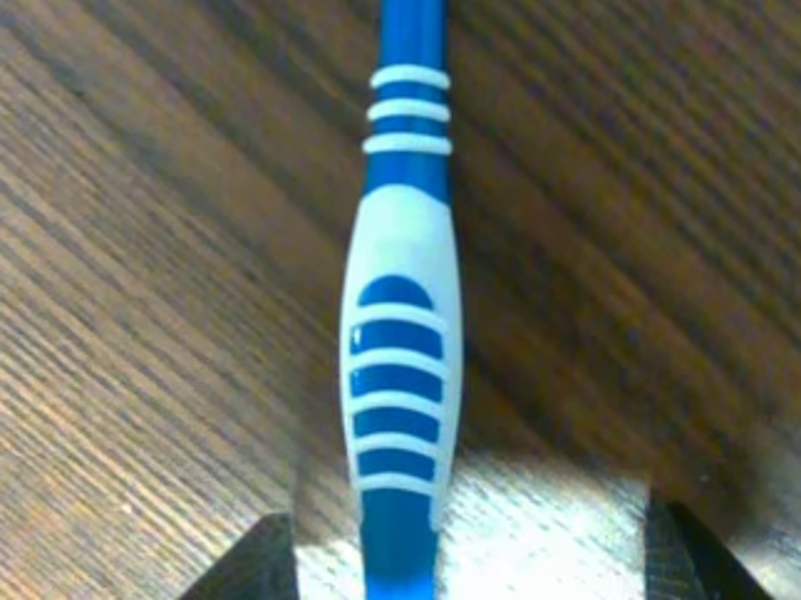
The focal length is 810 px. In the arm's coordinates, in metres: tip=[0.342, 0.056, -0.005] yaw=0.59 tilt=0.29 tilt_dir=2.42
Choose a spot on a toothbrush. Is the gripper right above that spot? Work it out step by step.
Toothbrush: at (395, 358)
Spot straight below the gripper: (437, 560)
Offset right in the image ≈ -0.004 m
Offset up in the image ≈ 0.027 m
Image right, in the arm's axes = (cos(yaw), sin(yaw)) = (cos(0.59), sin(0.59)) = (0.831, 0.556)
Image up, in the arm's axes = (-sin(yaw), cos(yaw)) = (-0.556, 0.831)
Move = offset right · image right + offset up · image up = -0.004 · (0.831, 0.556) + 0.027 · (-0.556, 0.831) = (-0.018, 0.020) m
New position = tip + move = (0.342, 0.056) + (-0.018, 0.020) = (0.324, 0.076) m
Length of the move = √((-0.018)² + 0.020²) = 0.027 m
Lined up (within 0.02 m)? 0.027 ≥ 0.02, so no
